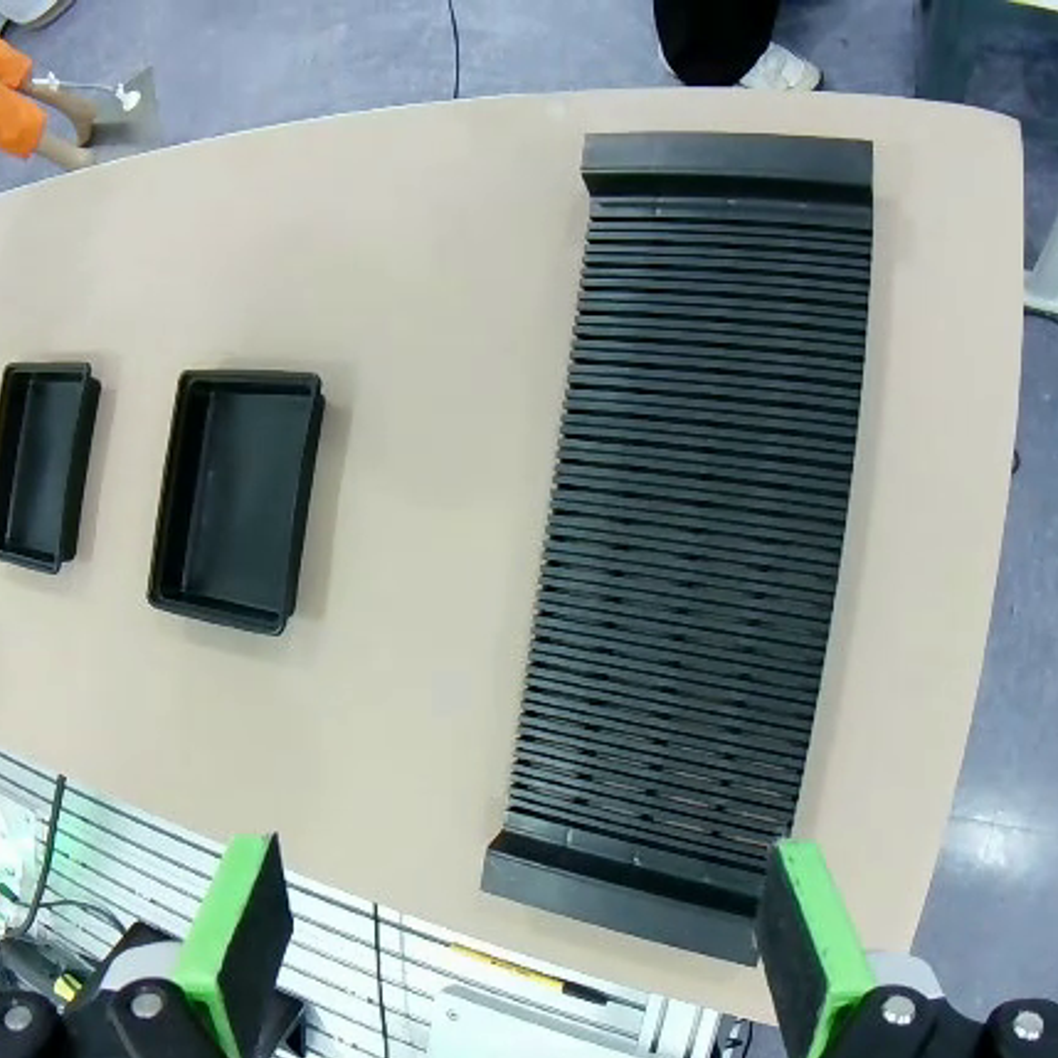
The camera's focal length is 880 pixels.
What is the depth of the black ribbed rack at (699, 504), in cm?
53.2
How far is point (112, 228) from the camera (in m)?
0.727
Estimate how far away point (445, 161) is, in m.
0.588
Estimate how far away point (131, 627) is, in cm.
71.6
